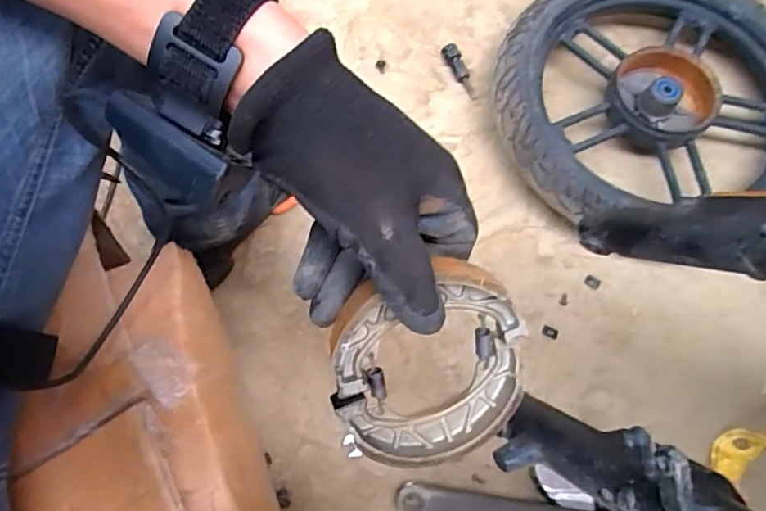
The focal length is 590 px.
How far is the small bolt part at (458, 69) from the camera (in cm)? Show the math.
Endpoints: (448, 43), (472, 95)
True size ≈ 7.4 cm
Size in pixels = √((472 - 448)² + (95 - 43)²) = 57 px
Depth = focal length · true size / size in pixels = 590 · 7.4 / 57 = 76.6 cm
